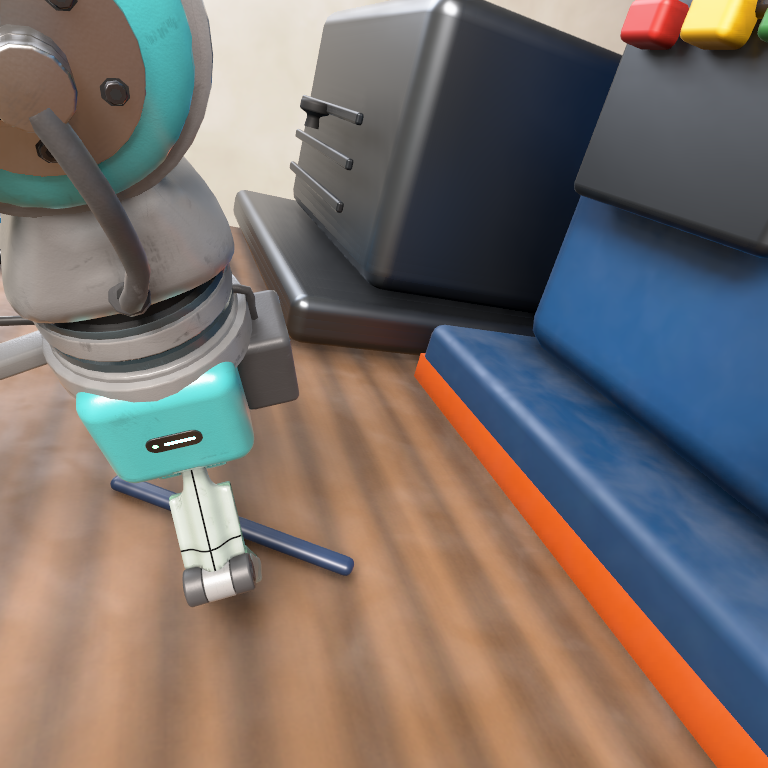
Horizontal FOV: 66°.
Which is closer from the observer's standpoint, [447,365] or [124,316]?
[124,316]

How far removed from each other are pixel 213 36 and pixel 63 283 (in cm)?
256.3

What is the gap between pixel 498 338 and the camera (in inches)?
21.48

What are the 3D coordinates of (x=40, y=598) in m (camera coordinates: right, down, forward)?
(-0.146, 0.091, 0.249)

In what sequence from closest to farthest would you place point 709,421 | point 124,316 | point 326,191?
1. point 124,316
2. point 709,421
3. point 326,191

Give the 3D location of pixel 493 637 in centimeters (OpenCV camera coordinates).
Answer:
(5.5, 12.7, 29.4)

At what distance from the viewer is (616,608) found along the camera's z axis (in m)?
0.319

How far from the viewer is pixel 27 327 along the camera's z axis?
45.8 cm

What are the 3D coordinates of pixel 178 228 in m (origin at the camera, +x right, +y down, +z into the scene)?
(-0.055, -0.041, 0.156)

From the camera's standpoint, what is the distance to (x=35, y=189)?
12.8 centimetres

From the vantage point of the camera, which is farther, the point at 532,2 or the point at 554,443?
the point at 532,2

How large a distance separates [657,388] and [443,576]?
0.663 ft

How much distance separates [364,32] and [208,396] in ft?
2.047

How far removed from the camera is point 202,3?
0.123 meters

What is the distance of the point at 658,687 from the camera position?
0.953ft

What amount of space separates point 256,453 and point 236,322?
0.645ft

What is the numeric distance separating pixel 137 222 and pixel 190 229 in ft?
0.047

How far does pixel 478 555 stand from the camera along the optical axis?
0.349 m

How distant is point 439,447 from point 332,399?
0.097 m

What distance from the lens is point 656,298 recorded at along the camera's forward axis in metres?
0.409

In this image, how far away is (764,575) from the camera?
298 millimetres

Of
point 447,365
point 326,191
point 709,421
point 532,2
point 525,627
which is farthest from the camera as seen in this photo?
point 532,2

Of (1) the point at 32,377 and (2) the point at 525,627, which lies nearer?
(2) the point at 525,627
